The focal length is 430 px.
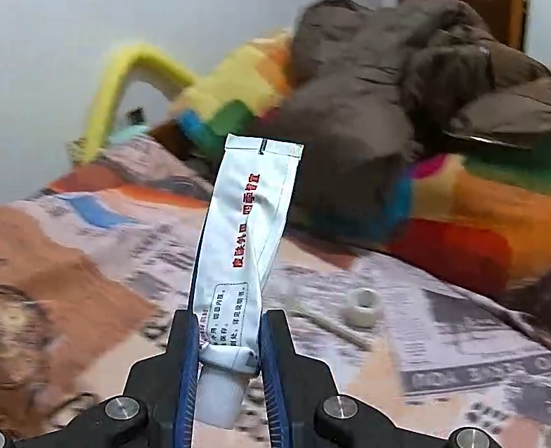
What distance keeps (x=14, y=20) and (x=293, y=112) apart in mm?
997

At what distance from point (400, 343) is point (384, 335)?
0.064 ft

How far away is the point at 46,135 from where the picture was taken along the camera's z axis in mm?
1213

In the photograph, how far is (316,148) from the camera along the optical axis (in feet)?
1.644

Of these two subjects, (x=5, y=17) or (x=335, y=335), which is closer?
(x=335, y=335)

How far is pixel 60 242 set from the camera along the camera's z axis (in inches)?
21.20

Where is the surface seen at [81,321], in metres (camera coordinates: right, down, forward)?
(-0.220, 0.113, 0.454)

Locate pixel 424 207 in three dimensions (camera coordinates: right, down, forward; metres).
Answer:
(0.195, -0.020, 0.543)

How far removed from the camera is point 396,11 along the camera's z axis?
2.015 ft

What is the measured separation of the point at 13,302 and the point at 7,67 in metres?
0.924

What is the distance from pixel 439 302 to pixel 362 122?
8.70 inches

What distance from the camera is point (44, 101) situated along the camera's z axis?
1167 mm

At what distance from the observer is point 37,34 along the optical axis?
3.474 feet

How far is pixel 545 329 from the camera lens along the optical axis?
0.442 meters

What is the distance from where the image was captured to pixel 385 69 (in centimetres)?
53.7

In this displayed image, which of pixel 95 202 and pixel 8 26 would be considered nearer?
pixel 95 202

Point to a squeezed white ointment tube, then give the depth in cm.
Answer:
(246, 238), 14.6 cm

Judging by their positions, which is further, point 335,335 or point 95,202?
point 95,202
